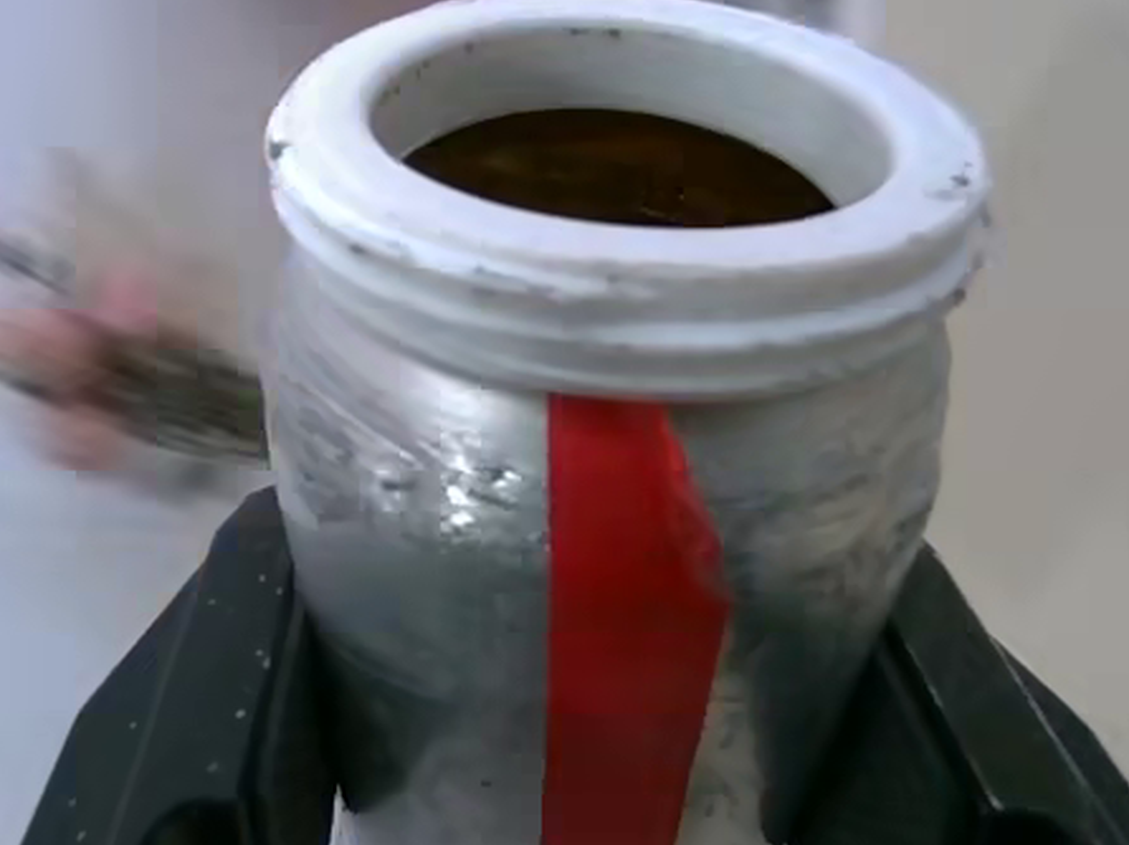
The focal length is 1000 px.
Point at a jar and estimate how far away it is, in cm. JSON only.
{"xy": [444, 314], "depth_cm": 5.4}
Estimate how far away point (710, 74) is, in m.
0.069
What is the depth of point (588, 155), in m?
0.074
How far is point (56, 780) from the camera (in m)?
0.061
